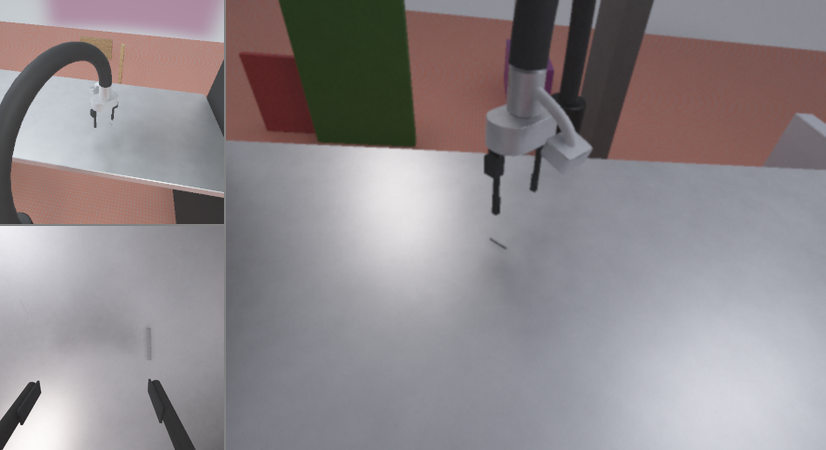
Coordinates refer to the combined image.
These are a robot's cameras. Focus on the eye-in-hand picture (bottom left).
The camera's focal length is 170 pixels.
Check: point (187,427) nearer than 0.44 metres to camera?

yes

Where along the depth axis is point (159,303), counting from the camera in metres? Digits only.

0.152

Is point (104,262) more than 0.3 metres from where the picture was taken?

no

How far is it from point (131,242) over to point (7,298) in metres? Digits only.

0.113

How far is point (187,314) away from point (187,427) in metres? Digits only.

0.124

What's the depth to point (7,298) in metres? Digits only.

0.144

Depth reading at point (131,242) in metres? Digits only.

0.137

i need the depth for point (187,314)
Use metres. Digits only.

0.156

